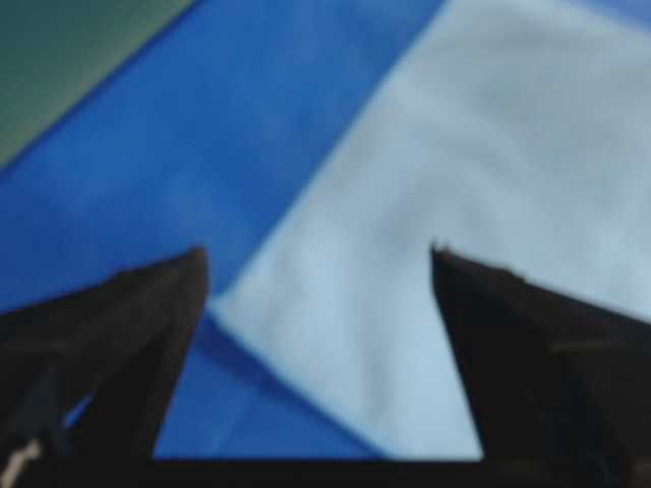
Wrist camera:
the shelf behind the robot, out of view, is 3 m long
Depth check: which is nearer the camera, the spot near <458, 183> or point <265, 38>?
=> the spot near <458, 183>
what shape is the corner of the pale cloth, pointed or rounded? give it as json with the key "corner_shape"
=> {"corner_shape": "pointed"}
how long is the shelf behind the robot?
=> the shelf behind the robot is 3 m long.
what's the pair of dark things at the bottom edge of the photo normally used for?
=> they're gripper fingers, used for grabbing and holding things.
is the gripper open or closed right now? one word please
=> open
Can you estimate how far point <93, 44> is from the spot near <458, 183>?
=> 204 mm
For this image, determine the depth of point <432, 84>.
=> 353 mm
